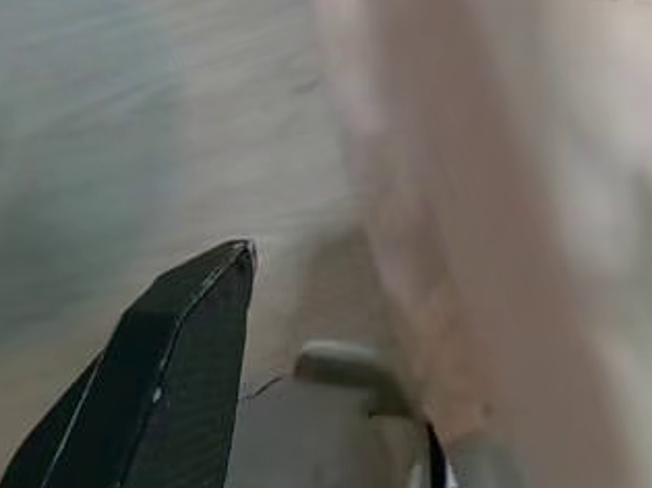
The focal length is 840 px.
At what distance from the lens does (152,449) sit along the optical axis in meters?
0.079

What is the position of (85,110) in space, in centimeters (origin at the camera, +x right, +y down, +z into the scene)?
(-18.9, -10.7, 68.5)

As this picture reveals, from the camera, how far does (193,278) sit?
0.328ft

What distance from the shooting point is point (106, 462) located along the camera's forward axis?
0.075m

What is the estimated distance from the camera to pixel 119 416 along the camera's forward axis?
0.260 ft

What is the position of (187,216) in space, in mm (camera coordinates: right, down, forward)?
(-104, -23, 657)

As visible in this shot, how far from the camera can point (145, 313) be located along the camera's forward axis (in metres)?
0.090

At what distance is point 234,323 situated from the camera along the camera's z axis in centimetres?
10.8

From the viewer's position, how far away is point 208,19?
691 mm

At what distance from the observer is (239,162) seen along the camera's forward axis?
0.661 m

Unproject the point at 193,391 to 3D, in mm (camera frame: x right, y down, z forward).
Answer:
(-13, 15, 90)

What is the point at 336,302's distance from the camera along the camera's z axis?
626mm
